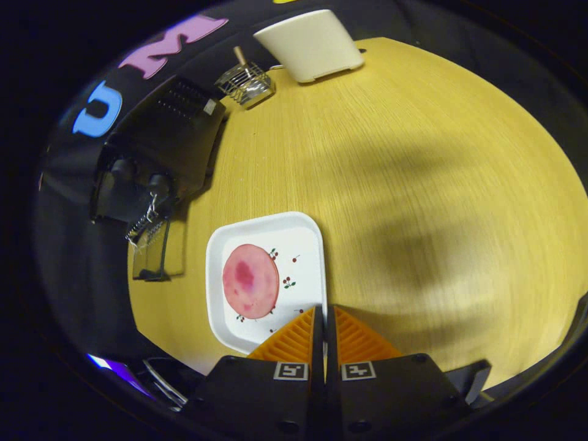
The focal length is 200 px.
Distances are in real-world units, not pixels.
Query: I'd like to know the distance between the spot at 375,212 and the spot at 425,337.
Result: about 136 mm
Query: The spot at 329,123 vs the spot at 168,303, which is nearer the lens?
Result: the spot at 329,123
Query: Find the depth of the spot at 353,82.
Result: about 225 mm
